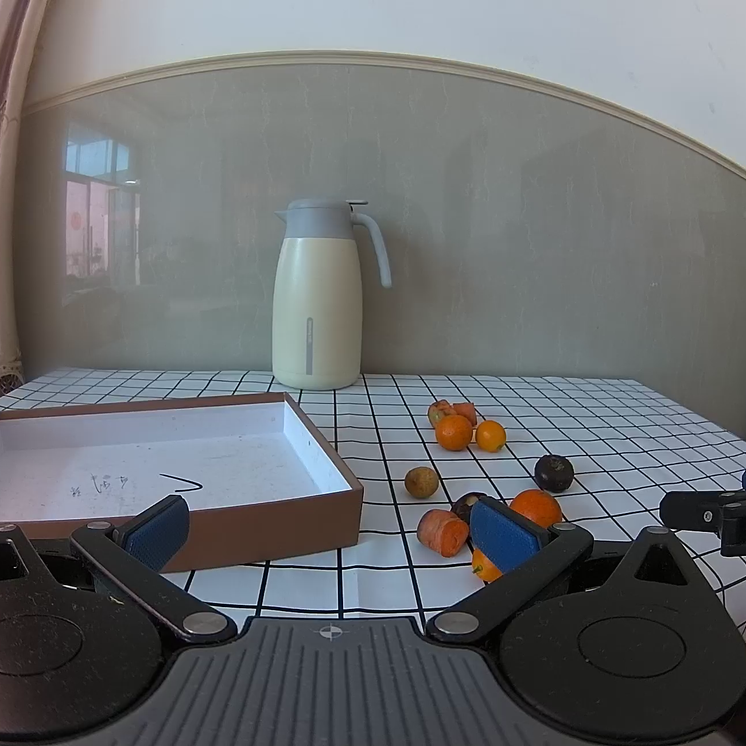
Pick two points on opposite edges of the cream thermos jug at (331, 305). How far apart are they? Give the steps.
Real size ≈ 27.2 cm
Endpoints: (329, 388), (334, 199)
Apparent size = √((334 - 329)² + (388 - 199)²) = 189 px
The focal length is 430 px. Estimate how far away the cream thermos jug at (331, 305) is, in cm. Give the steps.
Depth = focal length · real size / apparent size = 430 · 27.2 / 189 = 61.9 cm
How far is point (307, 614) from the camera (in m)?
0.227
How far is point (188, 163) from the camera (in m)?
0.631
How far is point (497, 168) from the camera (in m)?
0.633
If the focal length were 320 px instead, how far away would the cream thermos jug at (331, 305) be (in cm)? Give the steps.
Depth = focal length · real size / apparent size = 320 · 27.2 / 189 = 46.1 cm
